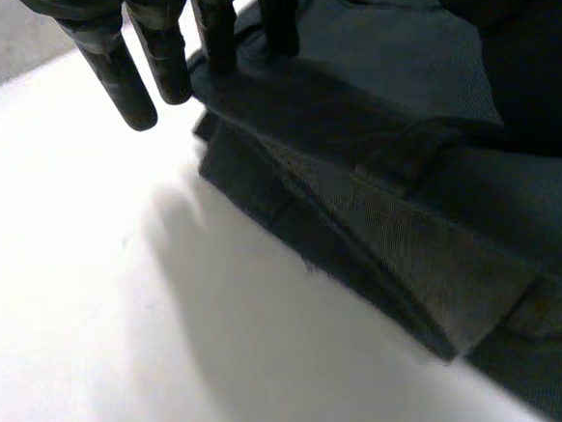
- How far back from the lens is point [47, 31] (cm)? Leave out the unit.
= 55.3
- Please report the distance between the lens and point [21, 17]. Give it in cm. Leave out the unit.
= 53.2
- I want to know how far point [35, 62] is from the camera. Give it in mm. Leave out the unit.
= 562
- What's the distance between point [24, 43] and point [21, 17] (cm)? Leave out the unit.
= 3.4
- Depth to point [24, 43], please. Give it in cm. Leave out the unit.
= 54.7
